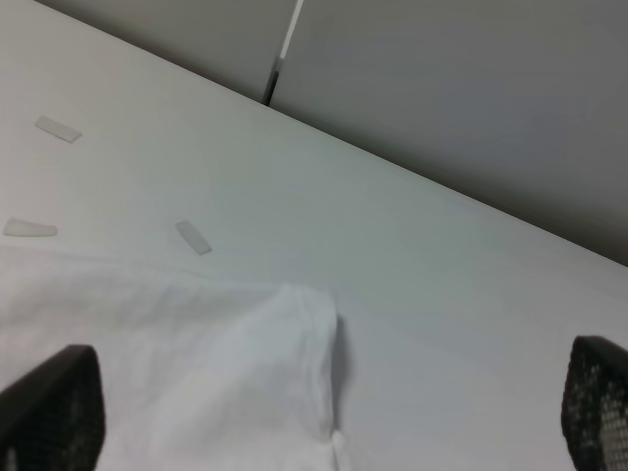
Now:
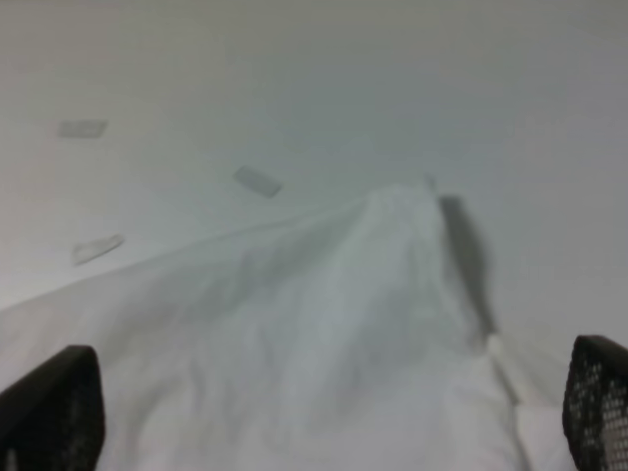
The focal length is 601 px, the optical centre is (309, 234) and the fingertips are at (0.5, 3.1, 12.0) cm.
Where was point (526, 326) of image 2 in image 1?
[365, 435]
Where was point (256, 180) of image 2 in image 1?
[192, 236]
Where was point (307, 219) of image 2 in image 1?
[224, 283]
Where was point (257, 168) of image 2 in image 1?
[196, 228]
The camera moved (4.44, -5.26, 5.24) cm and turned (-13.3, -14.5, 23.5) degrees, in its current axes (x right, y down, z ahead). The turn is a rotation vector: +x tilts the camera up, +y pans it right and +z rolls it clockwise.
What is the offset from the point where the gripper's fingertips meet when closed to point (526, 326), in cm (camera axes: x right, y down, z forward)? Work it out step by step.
Same point in image 1: (365, 435)
Lens distortion: small
With the camera's turn undone = (365, 435) rotated by (13.3, 14.5, -23.5) degrees = (567, 229)
Parallax in y = 229 - 326 = -97 px
Pixels from centre = 229 - 234 = -5 px
Depth = (focal length * move down - pixels from centre * move ahead) / parallax = (601 * (-5.26) - (-5) * 5.24) / (-97) = (-3161.26 - (-26.2)) / (-97) = -3135.06 / (-97) = 32.3 cm
Right of the camera = (x - centre x) * depth / focal length = (526 - 309) * 32.3 / 601 = 11.7 cm
Down from the camera = (y - centre y) * depth / focal length = (326 - 234) * 32.3 / 601 = 4.9 cm
Offset = (right, down, depth) - fingertips = (11.7, 4.9, 32.3) - (0.5, 3.1, 12.0) = (11.2, 1.8, 20.3) cm
Between the fingers? no
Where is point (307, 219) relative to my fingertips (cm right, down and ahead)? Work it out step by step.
Same point in image 1: (224, 283)
Lens distortion: small
With the camera's turn undone = (224, 283) rotated by (13.3, 14.5, -23.5) degrees = (371, 145)
Parallax in y = 145 - 219 = -74 px
Pixels from centre = 145 - 234 = -89 px
Depth = (focal length * move down - pixels from centre * move ahead) / parallax = (601 * (-5.26) - (-89) * 5.24) / (-74) = (-3161.26 - (-466.36)) / (-74) = -2694.9 / (-74) = 36.4 cm
Right of the camera = (x - centre x) * depth / focal length = (307 - 309) * 36.4 / 601 = -0.1 cm
Down from the camera = (y - centre y) * depth / focal length = (219 - 234) * 36.4 / 601 = -0.9 cm
Offset = (right, down, depth) - fingertips = (-0.1, -0.9, 36.4) - (0.5, 3.1, 12.0) = (-0.6, -4.0, 24.4) cm
Between the fingers? no
